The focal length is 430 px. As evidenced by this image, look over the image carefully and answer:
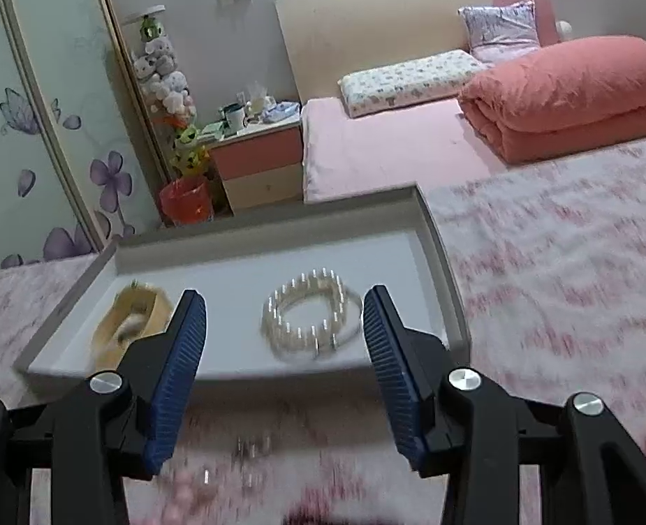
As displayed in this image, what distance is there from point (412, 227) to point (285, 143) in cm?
163.1

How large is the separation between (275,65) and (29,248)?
149.2cm

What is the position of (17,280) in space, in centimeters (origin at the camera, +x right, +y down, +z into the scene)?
(-40.9, 4.1, 48.0)

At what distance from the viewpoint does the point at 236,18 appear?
6.247 ft

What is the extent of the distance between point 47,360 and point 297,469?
0.237 meters

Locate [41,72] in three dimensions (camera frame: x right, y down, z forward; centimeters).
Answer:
(-108.7, -69.9, 128.5)

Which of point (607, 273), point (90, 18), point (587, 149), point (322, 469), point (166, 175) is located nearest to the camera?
point (322, 469)

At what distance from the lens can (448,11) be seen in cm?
182.2

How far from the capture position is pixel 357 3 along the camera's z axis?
1.822 meters

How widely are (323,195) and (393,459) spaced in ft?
3.408

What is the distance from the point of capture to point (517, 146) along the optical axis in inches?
41.63

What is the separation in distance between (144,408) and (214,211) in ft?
7.113

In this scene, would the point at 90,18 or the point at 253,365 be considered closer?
the point at 253,365

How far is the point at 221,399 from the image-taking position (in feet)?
0.811

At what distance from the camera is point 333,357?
27.5cm

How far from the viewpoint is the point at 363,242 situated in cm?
38.3

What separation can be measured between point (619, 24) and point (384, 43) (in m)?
1.551

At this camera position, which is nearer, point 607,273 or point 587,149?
point 607,273

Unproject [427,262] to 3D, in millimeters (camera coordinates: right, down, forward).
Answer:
(82, 2, 336)

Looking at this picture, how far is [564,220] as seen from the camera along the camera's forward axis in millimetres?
331

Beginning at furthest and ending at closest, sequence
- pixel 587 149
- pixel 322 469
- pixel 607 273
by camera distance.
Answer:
1. pixel 587 149
2. pixel 607 273
3. pixel 322 469

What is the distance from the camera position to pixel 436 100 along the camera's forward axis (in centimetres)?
166.9

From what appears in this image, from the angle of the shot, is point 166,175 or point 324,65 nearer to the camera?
point 324,65
